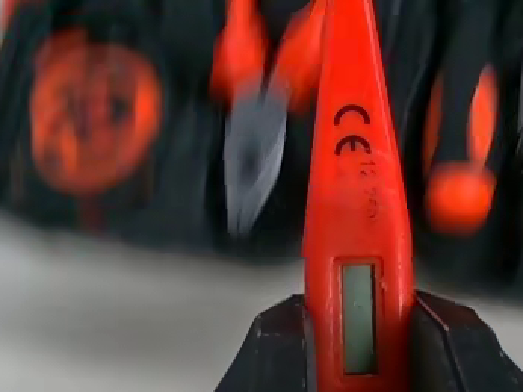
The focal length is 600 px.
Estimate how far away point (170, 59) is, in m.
0.214
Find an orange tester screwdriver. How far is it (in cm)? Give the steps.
Location: (358, 224)
Opposite edges: (306, 264), (412, 261)
Apparent size = sqrt((412 - 306)^2 + (264 - 261)^2) = 106 px
Physical size ≈ 1.6 cm
Depth = focal length * physical size / apparent size = 600 * 1.6 / 106 = 9.1 cm
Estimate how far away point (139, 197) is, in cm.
19.8
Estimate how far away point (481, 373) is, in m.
0.071
